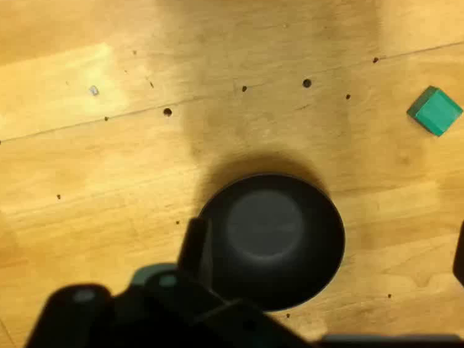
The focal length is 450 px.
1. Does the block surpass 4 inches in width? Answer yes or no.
No.
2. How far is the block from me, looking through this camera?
17.6 inches.
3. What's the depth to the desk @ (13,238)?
19.6 inches.
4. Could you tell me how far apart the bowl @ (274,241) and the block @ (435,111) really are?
8.3 inches.
